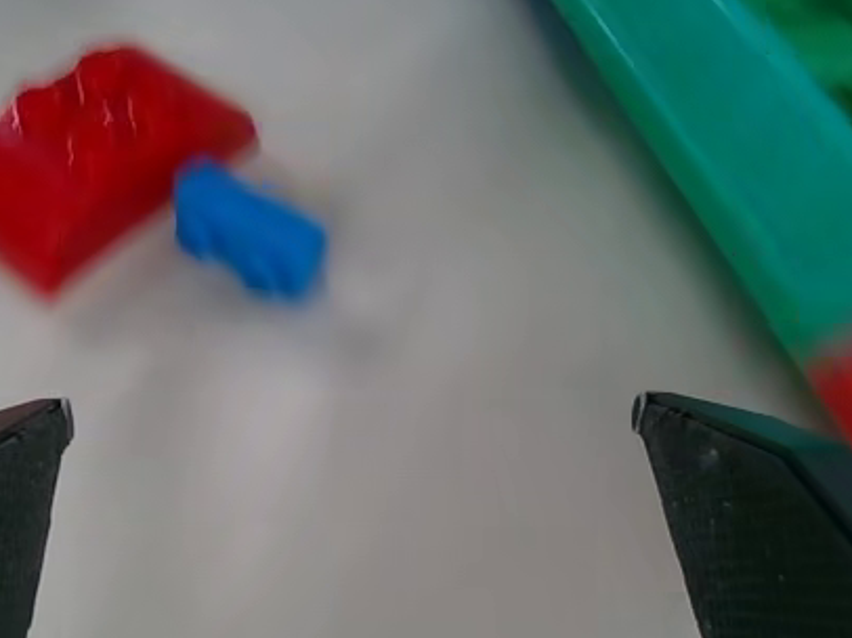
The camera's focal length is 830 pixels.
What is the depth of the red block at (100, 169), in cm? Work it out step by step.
Actual size ≈ 3.5 cm
Endpoints: (39, 86), (139, 223)
Size in pixels = √((139 − 39)² + (223 − 86)²) = 170 px
Distance = focal length × actual size ÷ size in pixels = 830 × 3.5 ÷ 170 = 17.1 cm
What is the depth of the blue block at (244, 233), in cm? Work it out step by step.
Actual size ≈ 3.4 cm
Endpoints: (175, 194), (318, 275)
Size in pixels = √((318 − 175)² + (275 − 194)²) = 164 px
Distance = focal length × actual size ÷ size in pixels = 830 × 3.4 ÷ 164 = 17.2 cm
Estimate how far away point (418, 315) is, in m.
0.179
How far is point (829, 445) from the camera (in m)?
0.076
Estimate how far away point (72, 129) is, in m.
0.165
